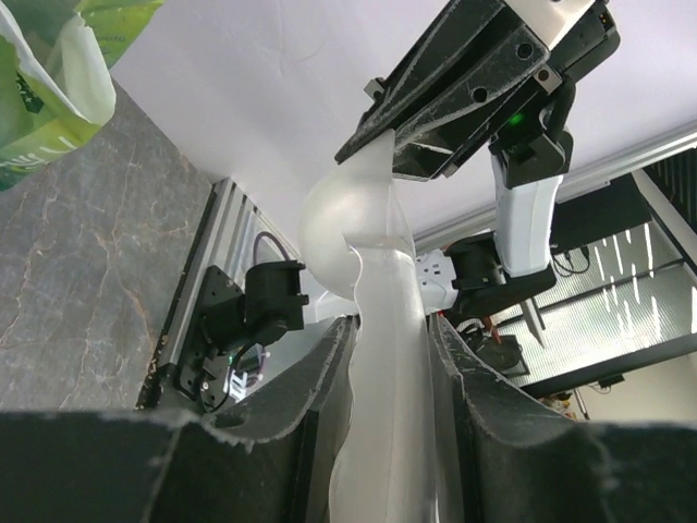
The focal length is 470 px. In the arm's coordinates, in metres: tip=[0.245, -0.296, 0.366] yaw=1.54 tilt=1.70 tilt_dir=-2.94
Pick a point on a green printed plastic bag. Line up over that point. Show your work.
Green printed plastic bag: pixel (24, 55)
Where the gripper would land: (390, 321)
Gap right in the image ≈ -0.135 m
Gap up in the image ≈ 0.148 m
Image right, in the arm's axes = (cos(yaw), sin(yaw)) = (cos(1.54), sin(1.54)) = (0.031, 1.000)
Image up, in the arm's axes = (-sin(yaw), cos(yaw)) = (-1.000, 0.031)
Move = gap right × image right + gap up × image up = -0.135 × (0.031, 1.000) + 0.148 × (-1.000, 0.031) = (-0.152, -0.130) m
New position = tip + move = (0.245, -0.296) + (-0.152, -0.130) = (0.093, -0.426) m
Distance to move = √((-0.152)² + (-0.130)²) = 0.200 m
Lined up to begin with (within 0.02 m)? 0.200 ≥ 0.02, so no
